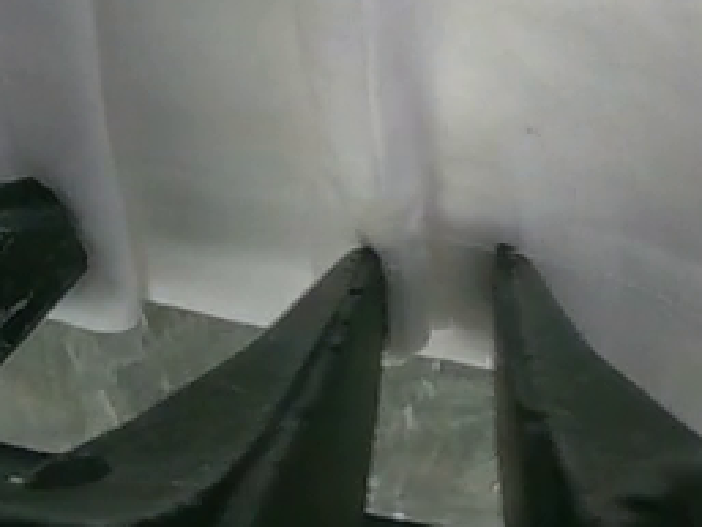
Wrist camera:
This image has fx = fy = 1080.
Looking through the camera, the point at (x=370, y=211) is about 15.0 centimetres away.
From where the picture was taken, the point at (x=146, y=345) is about 18.7 centimetres away.
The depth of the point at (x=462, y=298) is 15.4 centimetres.
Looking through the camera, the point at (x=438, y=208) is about 14.6 centimetres away.
